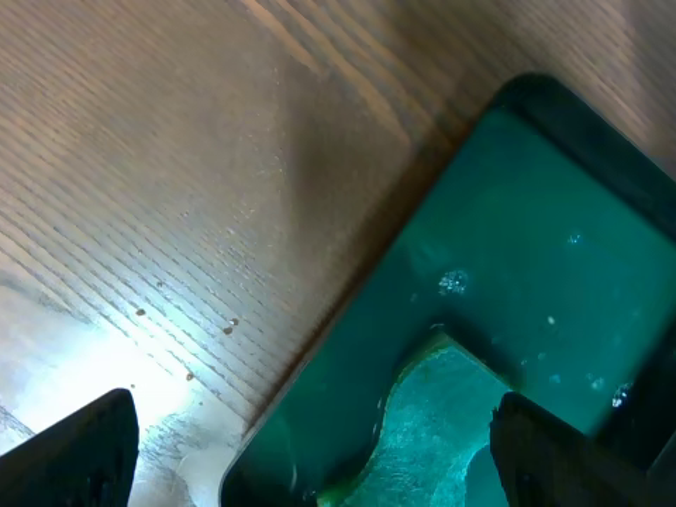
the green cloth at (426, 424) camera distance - 24.1 centimetres
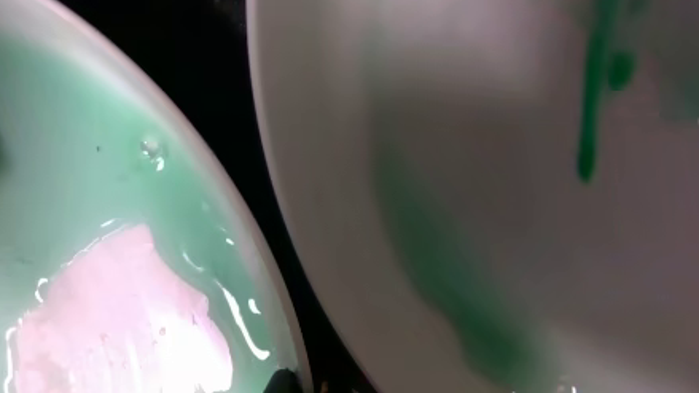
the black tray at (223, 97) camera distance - 9.8 centimetres
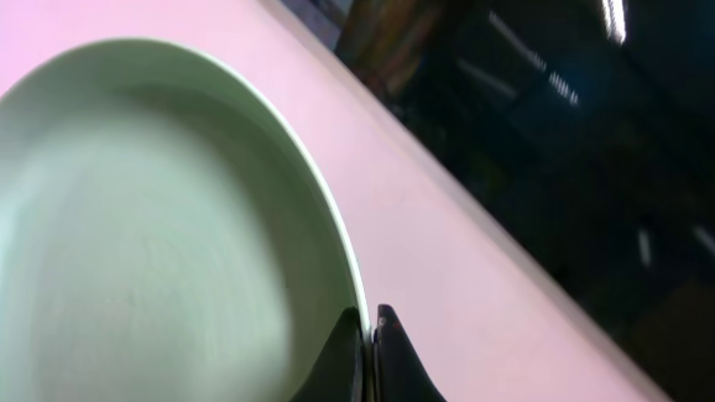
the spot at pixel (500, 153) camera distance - 63.0 centimetres
